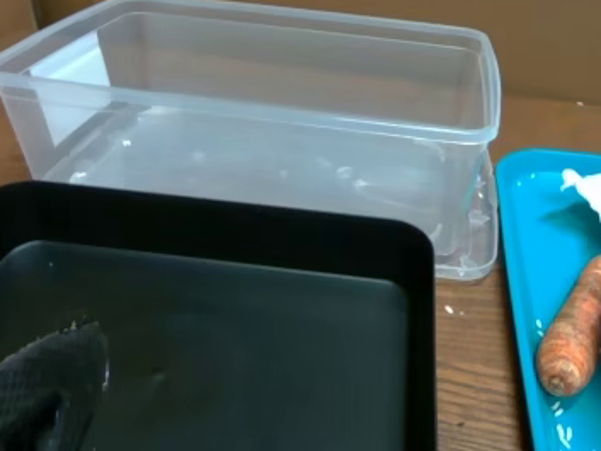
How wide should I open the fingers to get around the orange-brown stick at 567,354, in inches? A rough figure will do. around 1 inch
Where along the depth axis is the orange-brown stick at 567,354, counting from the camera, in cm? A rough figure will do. around 27 centimetres
